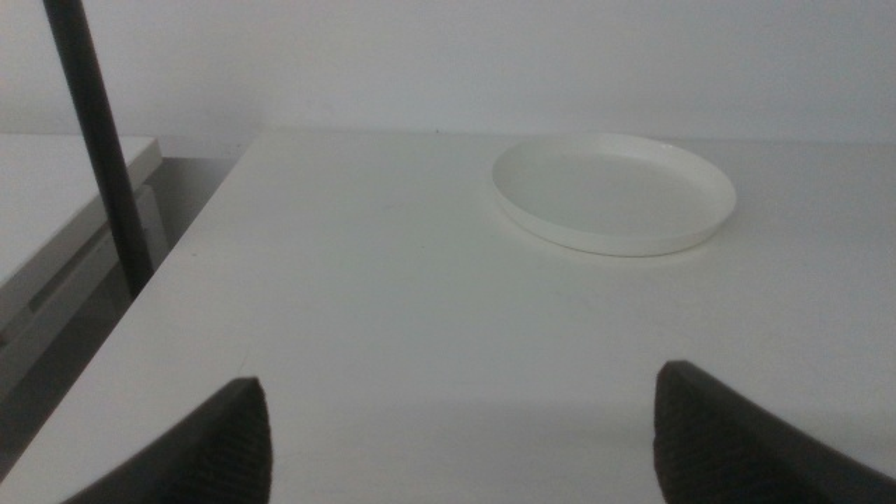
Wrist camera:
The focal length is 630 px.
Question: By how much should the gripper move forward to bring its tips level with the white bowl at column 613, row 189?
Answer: About 40.1 cm

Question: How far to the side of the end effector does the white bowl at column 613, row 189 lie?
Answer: 13.3 cm right

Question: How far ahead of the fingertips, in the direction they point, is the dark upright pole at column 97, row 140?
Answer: About 28.6 cm

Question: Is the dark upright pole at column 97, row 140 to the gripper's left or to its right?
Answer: Left

